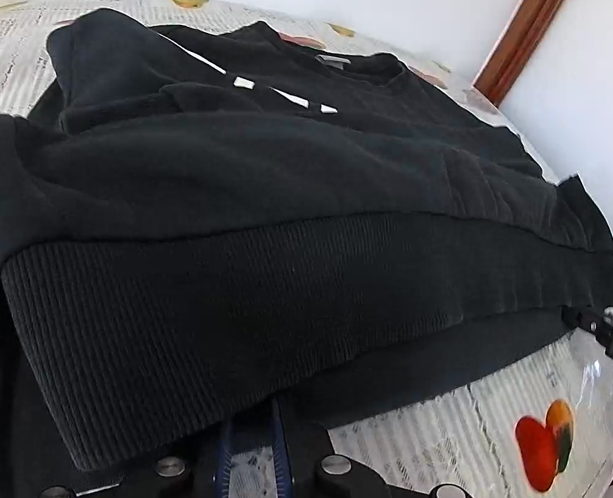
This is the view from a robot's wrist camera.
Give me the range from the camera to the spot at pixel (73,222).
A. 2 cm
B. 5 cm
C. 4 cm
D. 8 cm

D

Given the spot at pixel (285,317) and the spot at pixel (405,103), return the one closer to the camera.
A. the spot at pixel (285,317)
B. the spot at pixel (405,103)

A

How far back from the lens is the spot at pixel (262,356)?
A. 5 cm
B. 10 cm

B

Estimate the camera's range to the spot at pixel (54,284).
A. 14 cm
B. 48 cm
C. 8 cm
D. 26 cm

C

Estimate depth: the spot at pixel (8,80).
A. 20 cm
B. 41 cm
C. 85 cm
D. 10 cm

A

